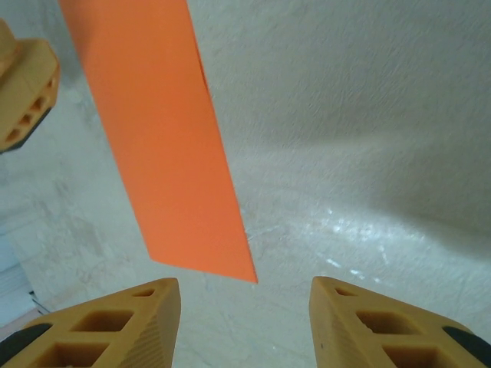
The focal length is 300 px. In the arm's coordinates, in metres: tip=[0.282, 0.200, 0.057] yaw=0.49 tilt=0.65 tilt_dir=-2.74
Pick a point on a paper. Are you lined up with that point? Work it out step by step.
Paper: pixel (165, 146)
Spot straight below the gripper: (312, 226)
Offset right in the image ≈ -0.091 m
Offset up in the image ≈ 0.019 m
Image right, in the arm's axes = (cos(yaw), sin(yaw)) = (cos(0.49), sin(0.49)) = (0.882, 0.471)
Image up, in the arm's axes = (-sin(yaw), cos(yaw)) = (-0.471, 0.882)
Move = offset right × image right + offset up × image up = -0.091 × (0.882, 0.471) + 0.019 × (-0.471, 0.882) = (-0.089, -0.026) m
Goal = tip + move = (0.282, 0.200) + (-0.089, -0.026) = (0.193, 0.174) m
Length of the move = √((-0.089)² + (-0.026)²) = 0.093 m
Lined up (within 0.02 m)? 0.093 ≥ 0.02, so no
